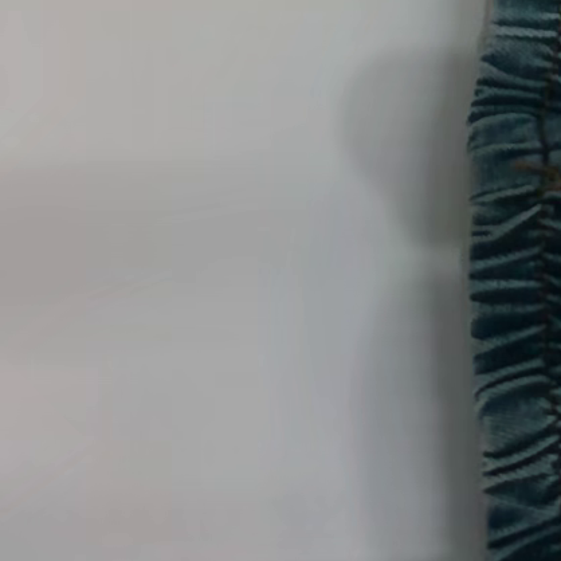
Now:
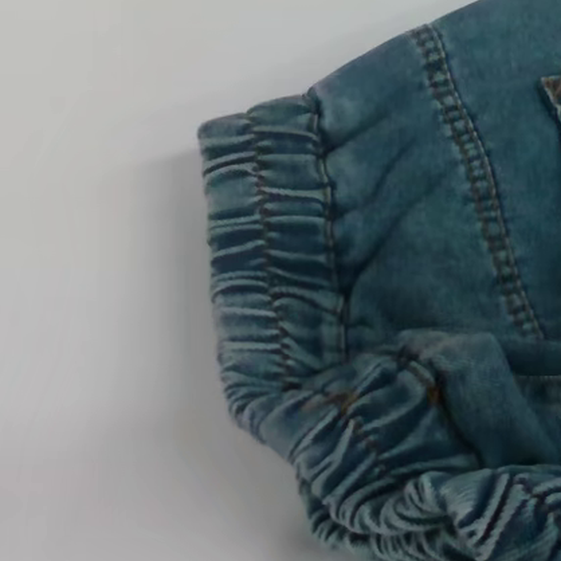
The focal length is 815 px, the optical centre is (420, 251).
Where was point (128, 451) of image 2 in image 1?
[392, 105]
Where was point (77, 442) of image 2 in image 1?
[338, 84]
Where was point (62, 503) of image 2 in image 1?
[317, 145]
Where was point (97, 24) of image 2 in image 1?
out of view
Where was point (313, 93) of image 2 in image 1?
out of view
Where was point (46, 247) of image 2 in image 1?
out of view
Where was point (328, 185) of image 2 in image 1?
out of view
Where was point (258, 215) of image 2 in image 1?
out of view
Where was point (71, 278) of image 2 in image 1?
out of view
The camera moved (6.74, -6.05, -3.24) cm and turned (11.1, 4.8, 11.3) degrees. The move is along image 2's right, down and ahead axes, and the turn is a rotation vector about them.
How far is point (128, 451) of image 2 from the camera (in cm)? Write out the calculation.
Match in image 1: (392, 105)
Lens distortion: small
With the camera's turn undone = (392, 105) rotated by (-11.1, -4.8, -11.3) degrees = (312, 278)
Parallax in x = 312 - 128 = 184 px
Pixels from centre = 312 - 420 = -108 px
Depth = (focal length · move right - pixels from centre · move ahead) / parallax = (815 · 6.74 - (-108) · (-3.24)) / 184 = (5493.1 - 349.92) / 184 = 5143.18 / 184 = 28.0 cm
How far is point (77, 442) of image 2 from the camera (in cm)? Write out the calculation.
Match in image 1: (338, 84)
Lens distortion: small
With the camera's turn undone = (338, 84) rotated by (-11.1, -4.8, -11.3) degrees = (255, 268)
Parallax in x = 255 - 77 = 178 px
Pixels from centre = 255 - 420 = -165 px
Depth = (focal length · move right - pixels from centre · move ahead) / parallax = (815 · 6.74 - (-165) · (-3.24)) / 178 = (5493.1 - 534.6) / 178 = 4958.5 / 178 = 27.9 cm
